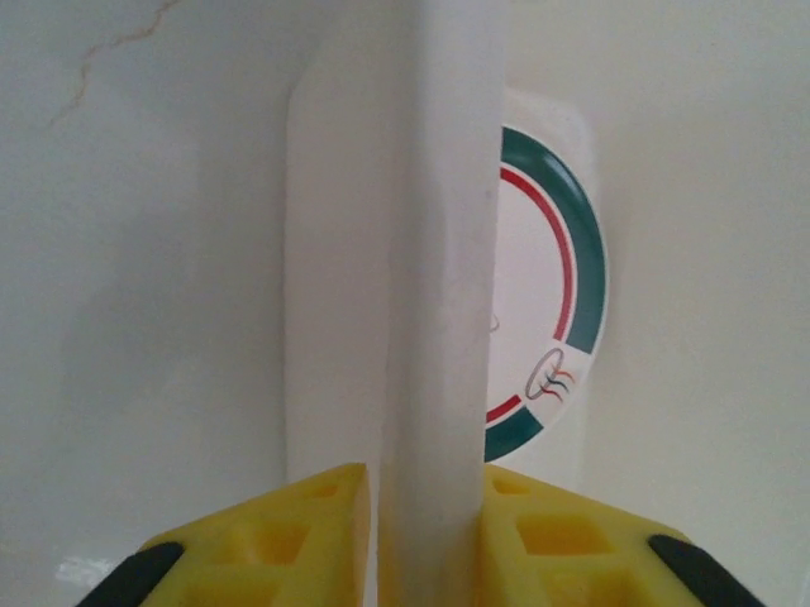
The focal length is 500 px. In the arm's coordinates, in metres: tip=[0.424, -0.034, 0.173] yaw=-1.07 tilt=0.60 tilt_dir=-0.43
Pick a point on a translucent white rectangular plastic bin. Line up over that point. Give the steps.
Translucent white rectangular plastic bin: pixel (198, 167)
Where the gripper would land: (254, 350)
Error right in the image ≈ -0.019 m
Error up in the image ≈ 0.081 m
Image right, in the arm's axes = (cos(yaw), sin(yaw)) = (cos(-1.07), sin(-1.07)) = (0.480, -0.877)
Image up, in the arm's axes = (-sin(yaw), cos(yaw)) = (0.877, 0.480)
Move = error right × image right + error up × image up = -0.019 × (0.480, -0.877) + 0.081 × (0.877, 0.480) = (0.062, 0.056) m
New position = tip + move = (0.424, -0.034) + (0.062, 0.056) = (0.486, 0.022) m
Length of the move = √(0.062² + 0.056²) = 0.084 m
Lined up already (within 0.02 m)? 0.084 ≥ 0.02, so no
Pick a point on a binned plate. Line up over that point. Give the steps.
Binned plate: pixel (549, 296)
Where the gripper would land: (254, 350)
Error right in the image ≈ 0.153 m
Error up in the image ≈ 0.018 m
Image right, in the arm's axes = (cos(yaw), sin(yaw)) = (cos(-1.07), sin(-1.07)) = (0.480, -0.877)
Image up, in the arm's axes = (-sin(yaw), cos(yaw)) = (0.877, 0.480)
Move = error right × image right + error up × image up = 0.153 × (0.480, -0.877) + 0.018 × (0.877, 0.480) = (0.089, -0.126) m
New position = tip + move = (0.424, -0.034) + (0.089, -0.126) = (0.513, -0.160) m
Length of the move = √(0.089² + (-0.126)²) = 0.154 m
Lined up already (within 0.02 m)? 0.154 ≥ 0.02, so no
